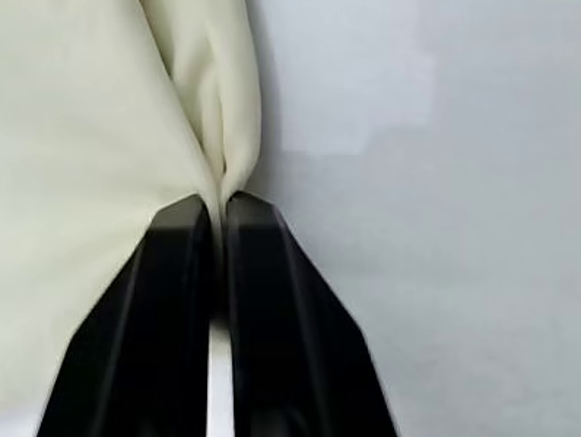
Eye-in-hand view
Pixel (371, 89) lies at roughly 4.1 inches from the camera.
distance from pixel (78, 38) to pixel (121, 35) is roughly 0.6 inches
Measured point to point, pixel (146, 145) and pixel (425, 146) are 2.5 inches apart.
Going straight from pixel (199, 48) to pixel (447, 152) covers 2.4 inches.
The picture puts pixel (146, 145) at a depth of 4.0 inches.
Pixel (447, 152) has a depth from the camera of 4.0 inches.
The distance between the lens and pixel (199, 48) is 4.0 inches.
